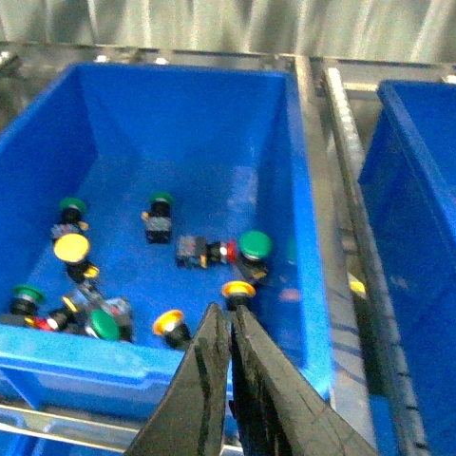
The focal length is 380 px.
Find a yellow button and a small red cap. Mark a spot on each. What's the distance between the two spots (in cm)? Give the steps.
Yellow button: pixel (70, 248), depth ≈ 46.6 cm
Small red cap: pixel (220, 252), depth ≈ 49.1 cm
Offset across the image ≈ 18.7 cm
Depth offset = 49.1 − 46.6 = 2.5 cm
Total distance = √(offset across the image² + depth offset²) = √(18.7² + 2.5²) = 18.9 cm
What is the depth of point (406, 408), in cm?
37.0
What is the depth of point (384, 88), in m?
0.536
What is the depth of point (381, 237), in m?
0.503
